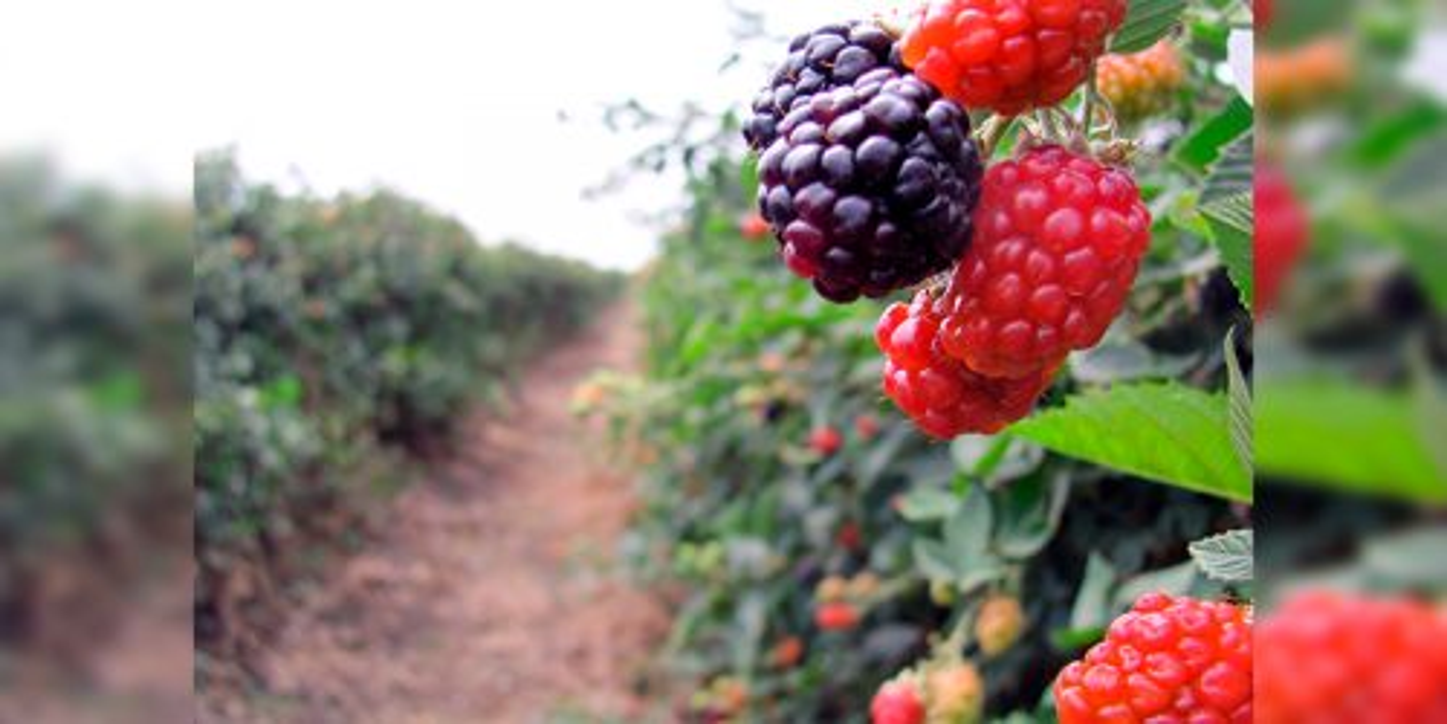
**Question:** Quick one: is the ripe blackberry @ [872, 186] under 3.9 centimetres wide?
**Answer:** yep

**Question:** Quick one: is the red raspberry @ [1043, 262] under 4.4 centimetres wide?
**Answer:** yep

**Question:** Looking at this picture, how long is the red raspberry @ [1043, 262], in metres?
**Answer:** I make the red raspberry @ [1043, 262] about 0.026 metres.

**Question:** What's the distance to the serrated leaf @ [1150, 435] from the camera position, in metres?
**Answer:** 0.289 metres.

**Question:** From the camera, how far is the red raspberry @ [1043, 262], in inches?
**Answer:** Around 9.5 inches.

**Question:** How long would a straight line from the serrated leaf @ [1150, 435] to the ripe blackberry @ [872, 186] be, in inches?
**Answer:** Somewhere around 2.6 inches.

